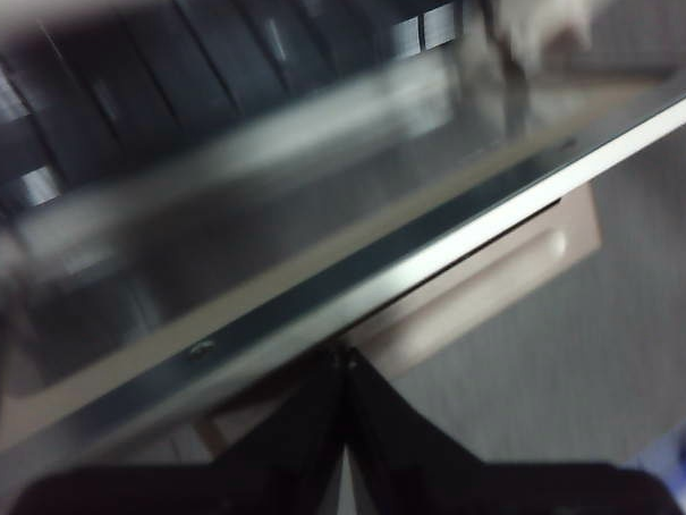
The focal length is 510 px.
### Which is the more distant of pixel (408, 406) and pixel (290, 507)?
pixel (408, 406)

### What's the distance from my viewpoint to pixel (234, 411)?
12.6 cm

### How far away from the viewer does pixel (20, 503) sit?
5.4 cm

### What's the distance to pixel (331, 322) from the camera position?
12.6 cm

